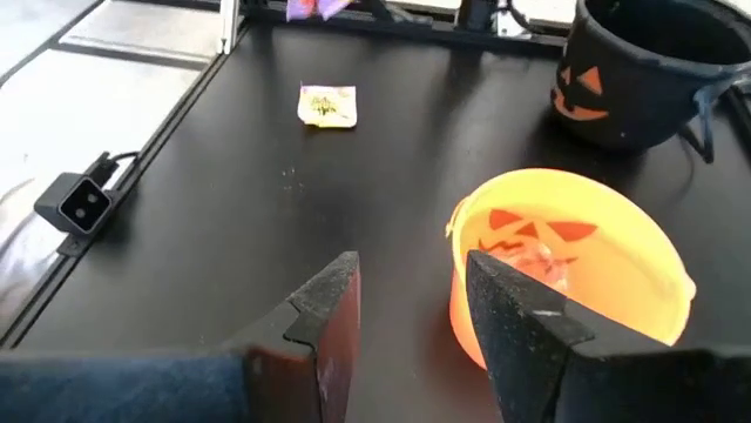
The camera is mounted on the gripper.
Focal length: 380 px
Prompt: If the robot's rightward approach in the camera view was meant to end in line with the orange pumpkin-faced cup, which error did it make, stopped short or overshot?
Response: stopped short

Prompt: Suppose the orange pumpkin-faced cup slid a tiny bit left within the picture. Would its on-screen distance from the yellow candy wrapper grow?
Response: no

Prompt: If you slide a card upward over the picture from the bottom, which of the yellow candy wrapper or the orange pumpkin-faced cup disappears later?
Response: the yellow candy wrapper

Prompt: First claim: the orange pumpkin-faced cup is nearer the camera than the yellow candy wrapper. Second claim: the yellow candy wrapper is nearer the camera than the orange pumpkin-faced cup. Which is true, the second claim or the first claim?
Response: the first claim

